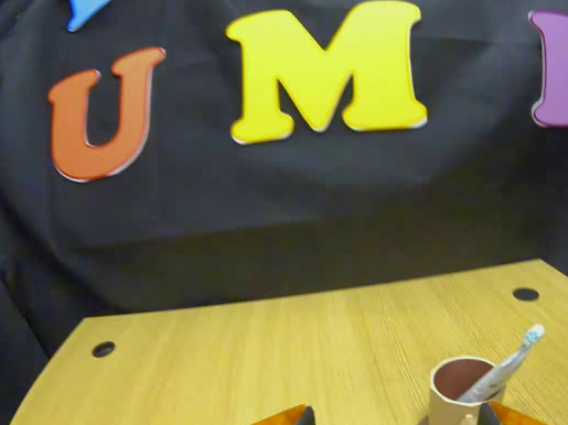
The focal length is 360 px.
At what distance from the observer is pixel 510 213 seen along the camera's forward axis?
1.762ft

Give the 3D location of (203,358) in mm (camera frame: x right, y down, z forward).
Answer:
(-146, 255, 523)

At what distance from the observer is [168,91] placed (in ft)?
1.801

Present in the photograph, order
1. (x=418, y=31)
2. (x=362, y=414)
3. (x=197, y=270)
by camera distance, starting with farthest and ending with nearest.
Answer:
(x=197, y=270) → (x=418, y=31) → (x=362, y=414)

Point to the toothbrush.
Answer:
[521,351]

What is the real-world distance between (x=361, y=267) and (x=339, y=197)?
0.148 meters

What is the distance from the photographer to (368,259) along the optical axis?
591mm

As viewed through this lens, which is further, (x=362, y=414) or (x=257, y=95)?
(x=257, y=95)

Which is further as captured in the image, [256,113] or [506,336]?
[256,113]

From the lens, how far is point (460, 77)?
47.3 cm

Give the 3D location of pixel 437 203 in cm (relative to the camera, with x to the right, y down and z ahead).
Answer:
(25.1, -2.3, 54.7)

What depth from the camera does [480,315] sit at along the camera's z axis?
467 millimetres

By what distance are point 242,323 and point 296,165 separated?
0.317m

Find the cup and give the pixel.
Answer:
[456, 406]

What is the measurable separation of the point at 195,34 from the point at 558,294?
0.807 metres

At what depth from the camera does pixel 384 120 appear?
51.8 centimetres

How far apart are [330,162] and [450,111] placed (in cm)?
21.2

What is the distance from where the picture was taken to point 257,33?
50.3 cm

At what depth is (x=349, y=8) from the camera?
0.473 metres
